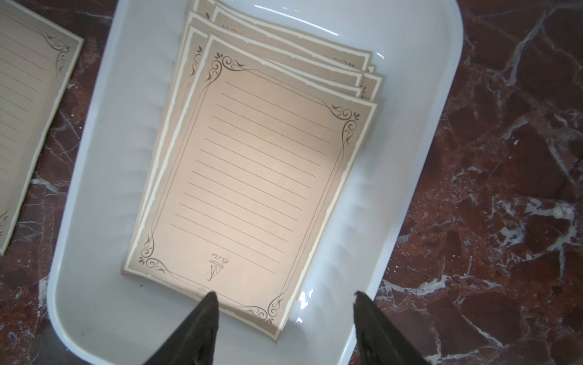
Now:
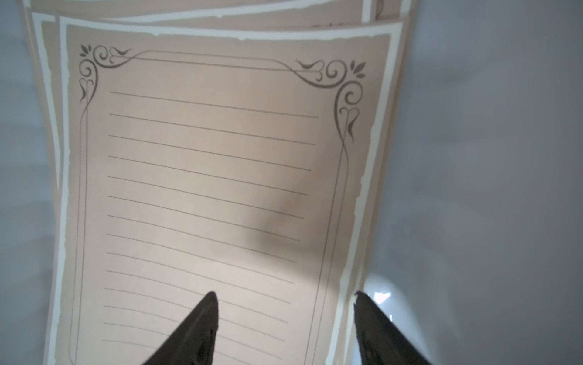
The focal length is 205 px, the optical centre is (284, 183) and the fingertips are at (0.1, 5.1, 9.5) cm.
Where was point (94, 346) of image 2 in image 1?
[166, 227]
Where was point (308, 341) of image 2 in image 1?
[296, 256]
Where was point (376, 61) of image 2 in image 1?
[364, 115]
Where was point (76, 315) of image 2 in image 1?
[162, 203]
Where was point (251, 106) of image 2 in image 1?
[303, 116]
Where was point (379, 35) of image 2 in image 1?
[367, 105]
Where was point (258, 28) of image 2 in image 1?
[316, 82]
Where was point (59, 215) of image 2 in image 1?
[169, 140]
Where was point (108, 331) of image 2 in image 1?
[176, 220]
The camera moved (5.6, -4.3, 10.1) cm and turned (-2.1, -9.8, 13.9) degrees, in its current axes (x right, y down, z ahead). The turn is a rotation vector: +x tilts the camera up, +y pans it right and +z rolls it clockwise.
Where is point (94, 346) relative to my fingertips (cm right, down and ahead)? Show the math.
In image 1: (166, 227)
Lens distortion: small
Without the rotation = (166, 227) rotated by (2.1, 9.8, -13.9) degrees = (221, 237)
Disparity in x = 221 − 94 = 127 px
Pixels from centre = 221 − 284 = -63 px
Depth = (focal length × move right − pixels from centre × move ahead) ÷ disparity = (205 × 5.6 − (-63) × 10.1) ÷ 127 = (1148 − (-636.3)) ÷ 127 = 1784.3 ÷ 127 = 14.0 cm
Right of the camera ≈ -13.0 cm
Down from the camera ≈ 10.4 cm
From the fingertips = (right, down, depth) − fingertips = (-13.0, 10.4, 14.0) − (0.1, 5.1, 9.5) = (-13.1, 5.3, 4.5) cm
Between the fingers? no
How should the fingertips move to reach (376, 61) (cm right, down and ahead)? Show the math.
In image 1: (364, 115)
Lens distortion: small, but non-square pixels can throw off triangulation
Estimated depth ≈ 8.9 cm
Right of the camera ≈ 4.0 cm
Down from the camera ≈ -5.0 cm
From the fingertips = (right, down, depth) − fingertips = (4.0, -5.0, 8.9) − (0.1, 5.1, 9.5) = (3.9, -10.1, -0.6) cm
Between the fingers? no
